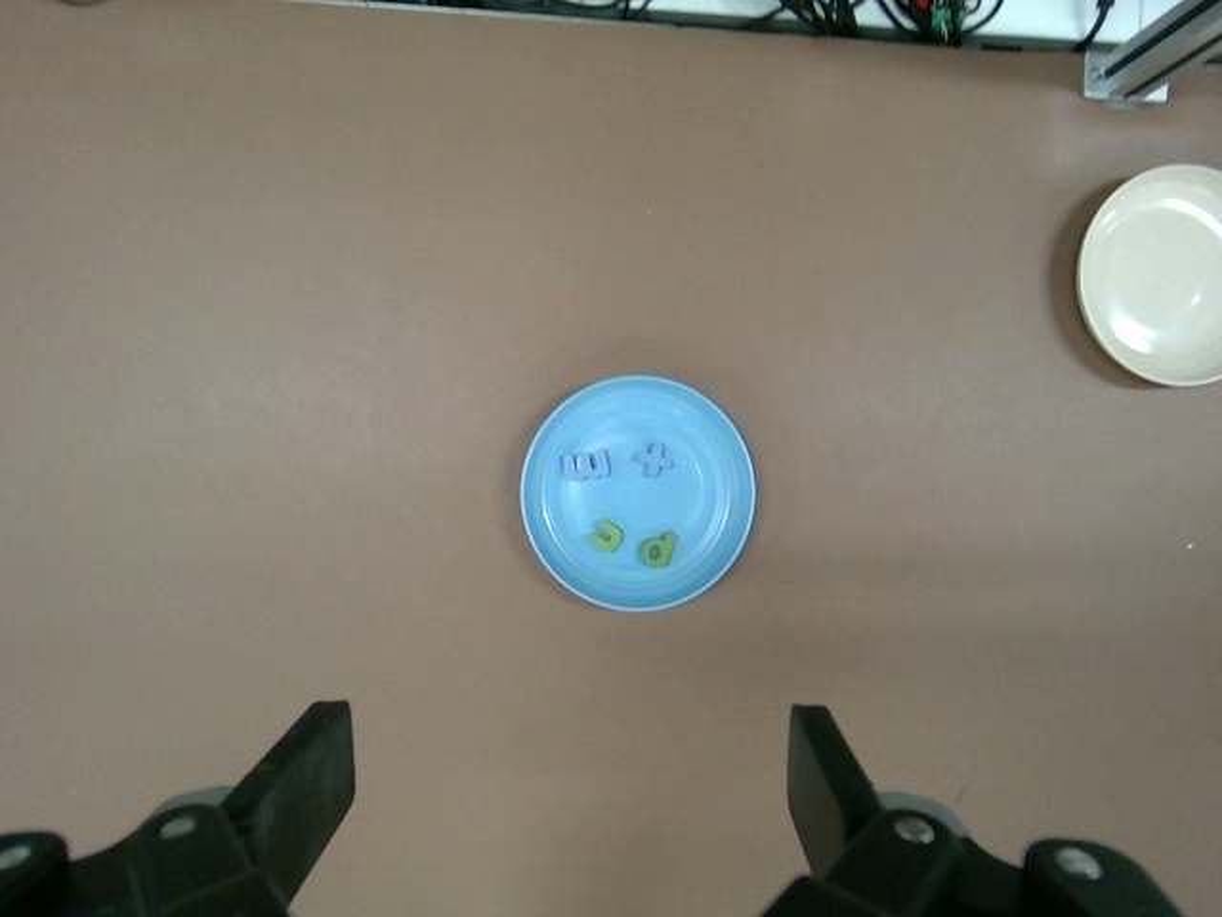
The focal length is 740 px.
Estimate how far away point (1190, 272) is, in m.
0.676
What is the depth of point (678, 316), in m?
0.657
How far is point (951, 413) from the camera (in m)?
0.675
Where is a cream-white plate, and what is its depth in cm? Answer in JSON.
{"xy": [1158, 274], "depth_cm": 67.5}
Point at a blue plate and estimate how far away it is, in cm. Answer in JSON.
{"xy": [638, 407], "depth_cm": 64.6}
